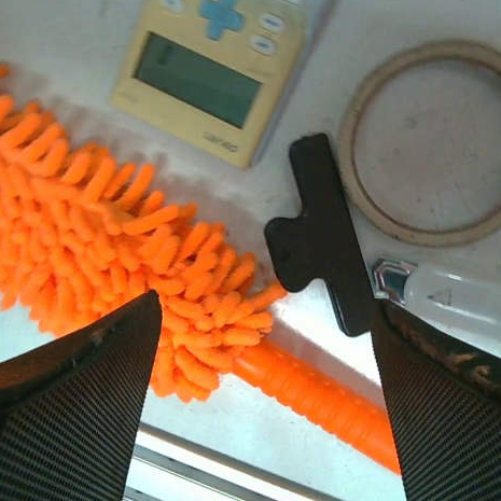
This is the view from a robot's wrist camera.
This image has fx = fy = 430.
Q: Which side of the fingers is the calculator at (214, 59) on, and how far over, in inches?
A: 1.0in to the left
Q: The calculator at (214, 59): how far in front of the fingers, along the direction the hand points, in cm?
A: Approx. 11.2cm
